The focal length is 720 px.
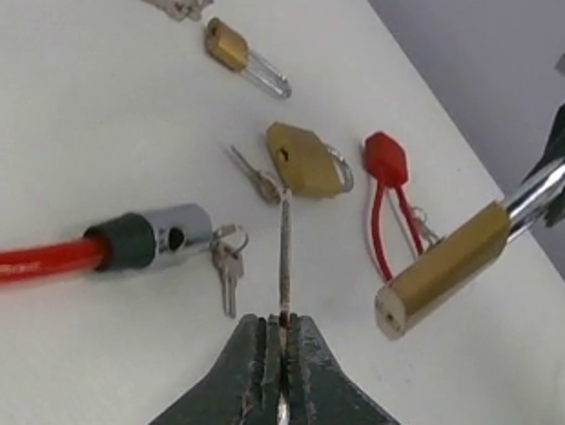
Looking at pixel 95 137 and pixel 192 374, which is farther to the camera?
pixel 95 137

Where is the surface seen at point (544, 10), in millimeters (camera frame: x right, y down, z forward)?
(261, -202, 720)

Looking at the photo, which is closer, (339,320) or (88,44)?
(88,44)

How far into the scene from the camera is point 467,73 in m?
0.768

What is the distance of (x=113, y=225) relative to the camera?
28.7 centimetres

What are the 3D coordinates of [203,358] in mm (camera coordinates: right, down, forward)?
(-35, 64, 313)

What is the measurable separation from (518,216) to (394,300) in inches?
2.29

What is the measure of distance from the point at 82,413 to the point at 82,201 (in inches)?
3.78

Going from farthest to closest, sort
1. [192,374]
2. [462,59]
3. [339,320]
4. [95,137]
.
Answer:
[462,59] → [339,320] → [95,137] → [192,374]

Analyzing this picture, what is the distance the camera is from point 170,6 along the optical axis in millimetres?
451

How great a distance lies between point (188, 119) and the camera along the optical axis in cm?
40.2

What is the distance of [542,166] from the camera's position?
10.93 inches

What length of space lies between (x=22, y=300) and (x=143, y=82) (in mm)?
164

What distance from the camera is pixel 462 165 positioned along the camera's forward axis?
2.266 ft

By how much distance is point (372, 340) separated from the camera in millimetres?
418

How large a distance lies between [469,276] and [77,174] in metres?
0.174

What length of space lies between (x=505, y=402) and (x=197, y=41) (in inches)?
12.73

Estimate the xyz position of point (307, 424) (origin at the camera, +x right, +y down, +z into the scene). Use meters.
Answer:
(0.003, 0.026, 0.086)

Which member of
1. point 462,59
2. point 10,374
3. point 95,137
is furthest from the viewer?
point 462,59

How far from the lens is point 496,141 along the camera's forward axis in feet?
2.542

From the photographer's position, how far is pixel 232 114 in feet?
1.433

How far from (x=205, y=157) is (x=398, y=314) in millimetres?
178

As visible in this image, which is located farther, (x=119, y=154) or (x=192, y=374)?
(x=119, y=154)
